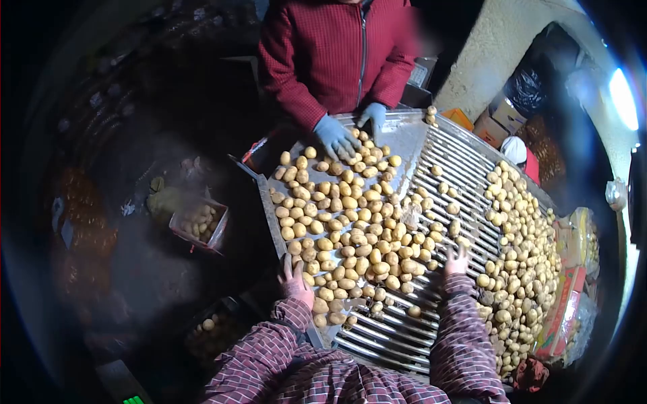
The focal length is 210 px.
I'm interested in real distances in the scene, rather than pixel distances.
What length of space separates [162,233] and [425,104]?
6.883 feet

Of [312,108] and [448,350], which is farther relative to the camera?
[312,108]

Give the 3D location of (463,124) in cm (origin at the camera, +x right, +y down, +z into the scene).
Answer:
(88.9, -49.4, 111.9)

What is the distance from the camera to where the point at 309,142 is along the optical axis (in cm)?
71.9

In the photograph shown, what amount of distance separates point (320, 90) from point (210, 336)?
3.294ft

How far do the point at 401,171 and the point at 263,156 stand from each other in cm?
57.5

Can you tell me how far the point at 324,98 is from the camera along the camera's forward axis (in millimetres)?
662

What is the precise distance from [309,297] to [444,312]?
1.119 feet

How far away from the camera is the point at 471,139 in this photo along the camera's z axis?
2.479 feet

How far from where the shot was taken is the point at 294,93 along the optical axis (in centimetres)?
59.5

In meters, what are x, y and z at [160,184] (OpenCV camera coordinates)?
(-1.324, -0.103, 1.217)

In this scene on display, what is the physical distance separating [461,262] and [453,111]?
1.115m

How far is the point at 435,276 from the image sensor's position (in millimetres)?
577

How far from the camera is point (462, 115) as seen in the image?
1.127 m

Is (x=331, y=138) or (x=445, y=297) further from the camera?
(x=331, y=138)

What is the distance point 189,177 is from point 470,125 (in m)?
2.044

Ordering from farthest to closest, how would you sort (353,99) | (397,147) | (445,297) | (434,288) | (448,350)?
(397,147), (353,99), (434,288), (445,297), (448,350)

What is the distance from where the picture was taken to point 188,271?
3.863 feet

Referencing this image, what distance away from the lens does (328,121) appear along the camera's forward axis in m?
0.661

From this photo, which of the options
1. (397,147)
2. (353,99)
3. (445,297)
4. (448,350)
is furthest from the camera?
(397,147)

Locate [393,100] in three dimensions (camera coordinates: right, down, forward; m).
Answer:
(0.220, -0.343, 0.648)

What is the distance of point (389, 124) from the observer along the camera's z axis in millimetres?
790
